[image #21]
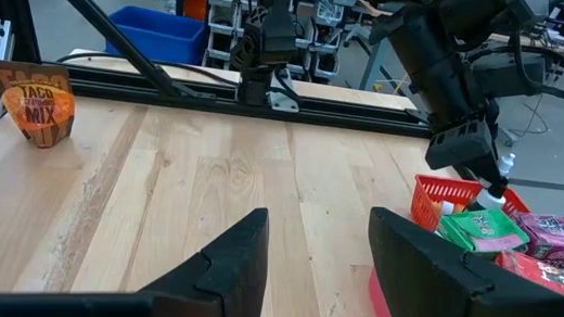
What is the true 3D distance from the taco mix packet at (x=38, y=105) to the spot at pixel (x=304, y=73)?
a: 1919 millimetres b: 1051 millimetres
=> a
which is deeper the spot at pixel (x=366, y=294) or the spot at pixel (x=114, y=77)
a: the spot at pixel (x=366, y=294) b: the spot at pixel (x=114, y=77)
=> b
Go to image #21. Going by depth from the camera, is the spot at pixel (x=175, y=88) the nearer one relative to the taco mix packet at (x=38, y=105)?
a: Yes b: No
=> b
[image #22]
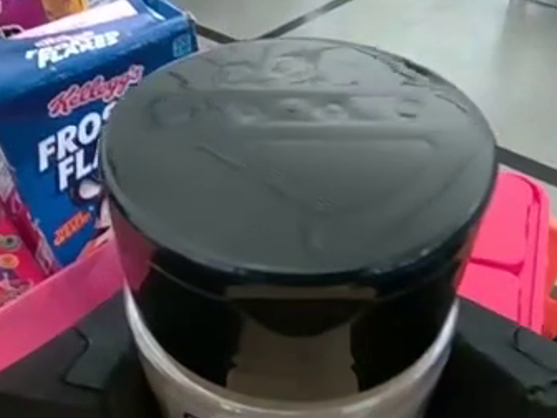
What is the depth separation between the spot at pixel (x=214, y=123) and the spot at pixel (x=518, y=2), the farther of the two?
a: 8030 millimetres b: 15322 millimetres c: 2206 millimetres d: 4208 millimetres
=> c
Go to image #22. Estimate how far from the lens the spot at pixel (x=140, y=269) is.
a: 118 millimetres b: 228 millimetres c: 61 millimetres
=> c
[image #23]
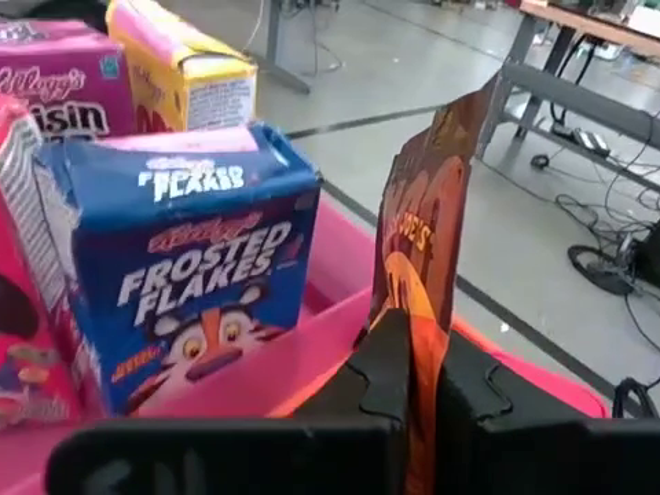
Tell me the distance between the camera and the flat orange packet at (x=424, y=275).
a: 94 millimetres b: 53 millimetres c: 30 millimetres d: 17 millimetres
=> a
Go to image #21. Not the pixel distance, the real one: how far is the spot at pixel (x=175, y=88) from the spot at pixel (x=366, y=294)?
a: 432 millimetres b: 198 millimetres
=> a
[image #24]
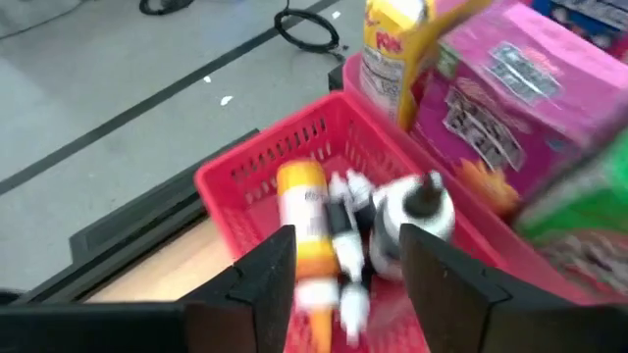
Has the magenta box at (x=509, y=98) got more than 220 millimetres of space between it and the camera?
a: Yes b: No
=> b
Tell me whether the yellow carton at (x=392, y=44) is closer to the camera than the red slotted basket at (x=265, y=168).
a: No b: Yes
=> b
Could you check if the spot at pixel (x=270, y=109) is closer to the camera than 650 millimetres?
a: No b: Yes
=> a
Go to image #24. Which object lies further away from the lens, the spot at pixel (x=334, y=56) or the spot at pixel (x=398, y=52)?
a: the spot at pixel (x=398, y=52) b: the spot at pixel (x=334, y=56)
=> b
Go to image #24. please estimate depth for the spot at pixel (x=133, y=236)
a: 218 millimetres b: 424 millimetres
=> a
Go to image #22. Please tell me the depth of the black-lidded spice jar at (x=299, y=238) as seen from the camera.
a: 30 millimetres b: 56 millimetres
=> b
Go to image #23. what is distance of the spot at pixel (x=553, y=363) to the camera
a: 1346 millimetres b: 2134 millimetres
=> a
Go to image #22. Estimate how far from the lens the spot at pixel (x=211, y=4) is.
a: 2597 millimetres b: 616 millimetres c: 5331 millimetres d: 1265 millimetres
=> a
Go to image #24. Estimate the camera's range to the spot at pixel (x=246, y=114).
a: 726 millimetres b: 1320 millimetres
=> b
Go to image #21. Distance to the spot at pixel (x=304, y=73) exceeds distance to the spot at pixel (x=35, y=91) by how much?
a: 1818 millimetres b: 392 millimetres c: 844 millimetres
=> a
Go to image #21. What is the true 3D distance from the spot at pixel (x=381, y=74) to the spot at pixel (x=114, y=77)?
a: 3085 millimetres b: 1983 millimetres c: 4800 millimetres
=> a
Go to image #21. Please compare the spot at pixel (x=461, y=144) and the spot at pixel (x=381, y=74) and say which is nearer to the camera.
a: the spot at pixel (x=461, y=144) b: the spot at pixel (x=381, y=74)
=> a
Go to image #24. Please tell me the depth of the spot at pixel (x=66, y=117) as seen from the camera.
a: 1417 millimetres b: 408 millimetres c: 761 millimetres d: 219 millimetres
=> a
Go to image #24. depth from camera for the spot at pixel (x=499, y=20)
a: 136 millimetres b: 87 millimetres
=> a
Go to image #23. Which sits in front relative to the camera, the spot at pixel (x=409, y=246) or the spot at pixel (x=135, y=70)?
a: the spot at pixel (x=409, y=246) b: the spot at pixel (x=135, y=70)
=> a
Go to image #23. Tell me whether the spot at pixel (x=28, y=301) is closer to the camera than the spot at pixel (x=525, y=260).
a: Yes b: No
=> a
